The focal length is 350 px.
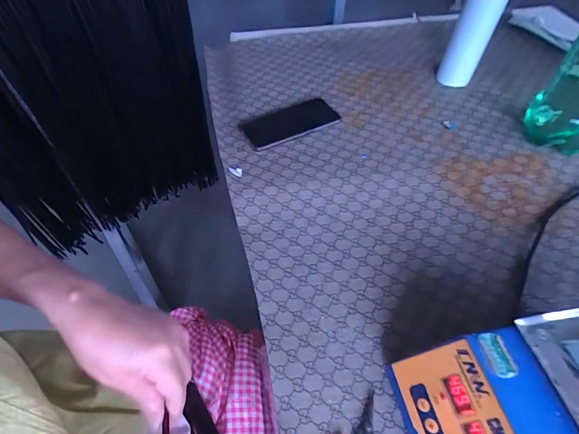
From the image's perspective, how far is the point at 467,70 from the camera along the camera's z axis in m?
0.60

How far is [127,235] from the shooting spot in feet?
3.62

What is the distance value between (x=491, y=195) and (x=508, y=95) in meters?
0.23

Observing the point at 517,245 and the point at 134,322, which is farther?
the point at 517,245

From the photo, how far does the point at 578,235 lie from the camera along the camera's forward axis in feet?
1.50

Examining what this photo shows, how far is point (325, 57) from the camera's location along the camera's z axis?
0.72m

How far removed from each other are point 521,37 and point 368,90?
32.1 cm

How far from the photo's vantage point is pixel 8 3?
45.4cm

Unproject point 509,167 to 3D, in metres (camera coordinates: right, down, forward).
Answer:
(0.308, -0.070, 0.517)

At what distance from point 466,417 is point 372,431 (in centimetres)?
8.6

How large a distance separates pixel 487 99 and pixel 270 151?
38.1 centimetres

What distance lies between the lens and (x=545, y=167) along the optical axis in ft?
1.70

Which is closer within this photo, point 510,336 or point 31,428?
point 31,428

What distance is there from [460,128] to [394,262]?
0.27 m

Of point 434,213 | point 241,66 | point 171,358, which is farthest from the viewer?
point 241,66

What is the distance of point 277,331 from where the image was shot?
38.6cm

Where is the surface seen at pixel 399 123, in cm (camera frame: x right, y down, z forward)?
(17.7, -15.3, 58.0)

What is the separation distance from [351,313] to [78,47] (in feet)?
1.96

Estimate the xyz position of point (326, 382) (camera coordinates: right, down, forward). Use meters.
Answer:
(0.036, 0.169, 0.358)

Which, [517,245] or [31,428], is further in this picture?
[517,245]

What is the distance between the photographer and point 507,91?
2.027 ft

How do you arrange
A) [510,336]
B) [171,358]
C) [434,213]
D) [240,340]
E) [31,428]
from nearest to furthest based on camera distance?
[31,428]
[171,358]
[510,336]
[240,340]
[434,213]

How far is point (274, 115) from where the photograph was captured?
605 mm
